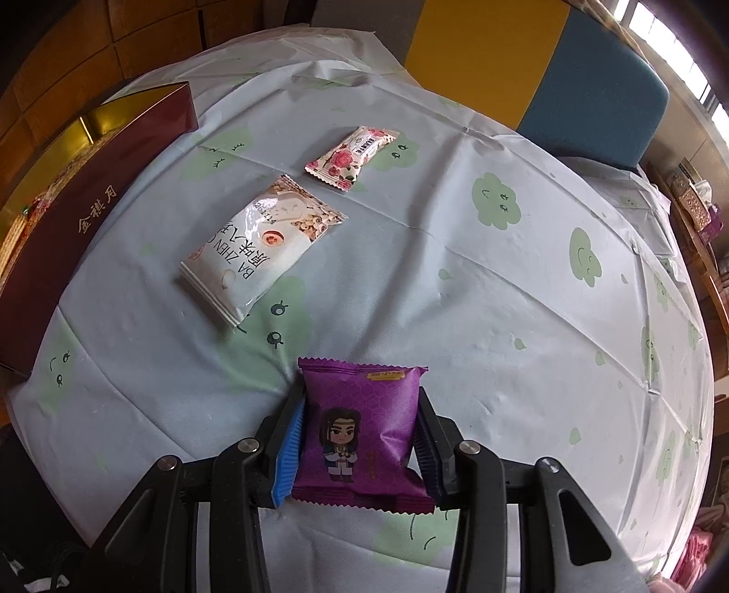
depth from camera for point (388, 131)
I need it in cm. 18.9 cm
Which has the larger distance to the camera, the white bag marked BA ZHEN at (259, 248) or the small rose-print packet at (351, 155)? The small rose-print packet
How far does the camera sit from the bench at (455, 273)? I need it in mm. 154 mm
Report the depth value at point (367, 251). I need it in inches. 5.9 in
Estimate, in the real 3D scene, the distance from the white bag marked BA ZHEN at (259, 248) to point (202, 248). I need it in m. 0.031 m
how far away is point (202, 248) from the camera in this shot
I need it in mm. 122 mm
